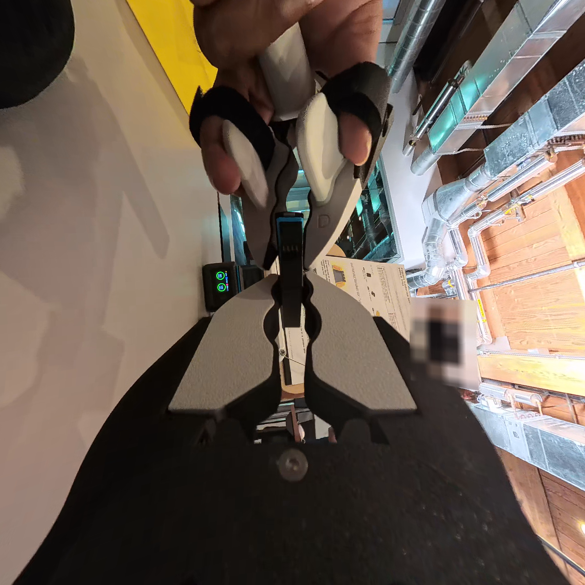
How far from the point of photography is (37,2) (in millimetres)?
108

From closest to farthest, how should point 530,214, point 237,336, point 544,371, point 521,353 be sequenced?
point 237,336 < point 544,371 < point 521,353 < point 530,214

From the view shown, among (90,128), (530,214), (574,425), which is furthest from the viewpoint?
(530,214)

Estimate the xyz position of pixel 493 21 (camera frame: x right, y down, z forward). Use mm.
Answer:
(1935, -2611, 2368)

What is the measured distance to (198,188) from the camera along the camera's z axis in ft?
1.348

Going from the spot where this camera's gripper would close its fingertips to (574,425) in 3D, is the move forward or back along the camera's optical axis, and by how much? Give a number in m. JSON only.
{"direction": "forward", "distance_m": 1.653}

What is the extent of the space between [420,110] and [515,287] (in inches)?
106.63

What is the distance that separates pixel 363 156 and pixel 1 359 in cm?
17.7

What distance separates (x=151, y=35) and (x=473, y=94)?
120.60 inches

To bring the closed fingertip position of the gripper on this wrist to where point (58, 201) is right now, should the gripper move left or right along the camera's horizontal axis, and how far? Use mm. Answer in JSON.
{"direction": "left", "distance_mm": 123}

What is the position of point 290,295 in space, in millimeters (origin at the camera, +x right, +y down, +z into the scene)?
(-1, 1, 114)

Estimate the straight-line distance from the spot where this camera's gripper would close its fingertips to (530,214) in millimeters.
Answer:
3525

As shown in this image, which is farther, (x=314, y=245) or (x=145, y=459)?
(x=314, y=245)

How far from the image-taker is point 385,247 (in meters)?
4.303

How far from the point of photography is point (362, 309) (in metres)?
0.100

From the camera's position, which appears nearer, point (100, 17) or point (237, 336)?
point (237, 336)

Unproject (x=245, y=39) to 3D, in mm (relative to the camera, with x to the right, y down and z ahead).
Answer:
(-21, -113, 109)

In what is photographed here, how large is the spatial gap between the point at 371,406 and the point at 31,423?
0.452ft

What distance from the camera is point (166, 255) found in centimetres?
25.4

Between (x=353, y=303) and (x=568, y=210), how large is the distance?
9.582ft

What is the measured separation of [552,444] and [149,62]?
9.261 ft

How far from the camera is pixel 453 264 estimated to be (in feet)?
9.256

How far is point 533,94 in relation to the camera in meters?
2.261

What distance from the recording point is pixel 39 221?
0.117 meters

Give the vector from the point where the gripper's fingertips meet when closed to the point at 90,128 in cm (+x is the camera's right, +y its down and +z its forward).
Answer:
(-13.2, -9.8, 1.6)

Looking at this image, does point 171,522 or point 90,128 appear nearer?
point 171,522

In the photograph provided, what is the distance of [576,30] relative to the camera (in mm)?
1996
